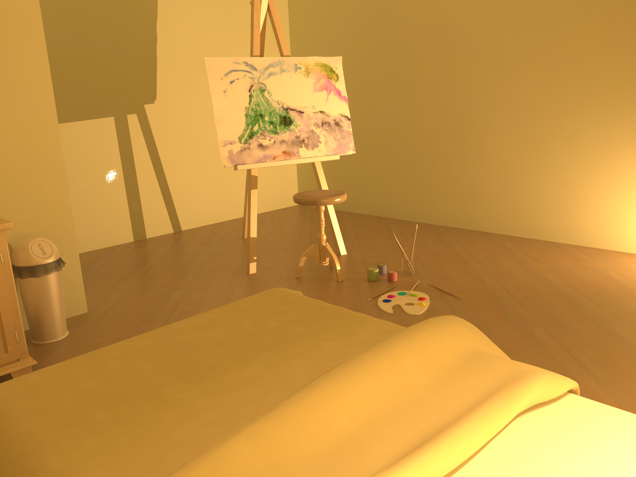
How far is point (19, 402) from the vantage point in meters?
1.40

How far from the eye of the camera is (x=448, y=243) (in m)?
4.31

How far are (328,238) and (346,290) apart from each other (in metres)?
1.32

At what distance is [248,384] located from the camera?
1.44m

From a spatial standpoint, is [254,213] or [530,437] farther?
[254,213]

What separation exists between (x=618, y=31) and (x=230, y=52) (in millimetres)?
3298

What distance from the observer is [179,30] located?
488cm

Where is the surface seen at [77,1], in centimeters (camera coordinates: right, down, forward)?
(-185, -183, 424)

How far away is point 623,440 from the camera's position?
1.21 meters

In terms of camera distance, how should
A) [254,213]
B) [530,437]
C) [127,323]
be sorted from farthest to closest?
[254,213] > [127,323] > [530,437]

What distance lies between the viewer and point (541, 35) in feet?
13.1

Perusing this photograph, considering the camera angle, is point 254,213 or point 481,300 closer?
point 481,300

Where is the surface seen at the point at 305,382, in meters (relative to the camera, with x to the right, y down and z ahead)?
(-0.03, 0.38, 1.44)

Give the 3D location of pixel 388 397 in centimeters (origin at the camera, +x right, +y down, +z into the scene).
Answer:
(17, 38, 133)

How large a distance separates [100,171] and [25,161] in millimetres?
1738

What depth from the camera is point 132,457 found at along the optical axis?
1163 mm

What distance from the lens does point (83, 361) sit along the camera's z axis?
1613mm

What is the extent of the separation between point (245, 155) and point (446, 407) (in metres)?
2.70

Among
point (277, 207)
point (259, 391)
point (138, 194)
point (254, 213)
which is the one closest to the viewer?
point (259, 391)

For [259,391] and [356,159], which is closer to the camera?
[259,391]

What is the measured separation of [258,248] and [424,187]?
1634mm

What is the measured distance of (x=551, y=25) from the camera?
3.92 m

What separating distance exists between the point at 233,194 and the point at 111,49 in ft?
5.70
